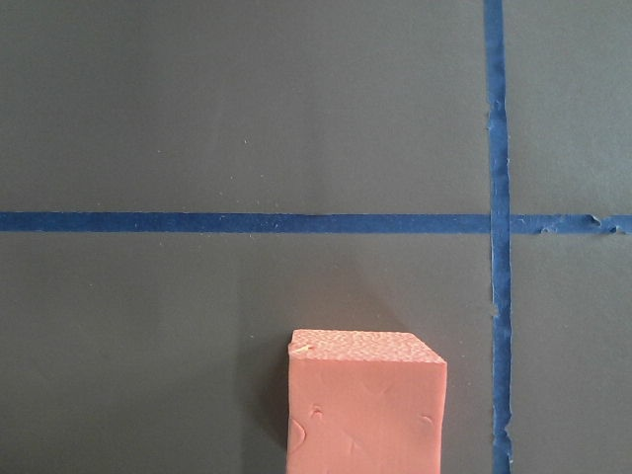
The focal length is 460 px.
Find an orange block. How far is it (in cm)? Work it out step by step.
Pixel: (367, 390)
Edges: (289, 401), (443, 404)
Span in the image = √((443 − 289)² + (404 − 401)²) = 154 px
Physical span ≈ 5.6 cm
Depth = focal length × physical span / span in the image = 460 × 5.6 / 154 = 16.7 cm
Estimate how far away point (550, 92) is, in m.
0.233
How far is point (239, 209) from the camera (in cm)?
22.8
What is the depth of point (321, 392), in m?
0.167
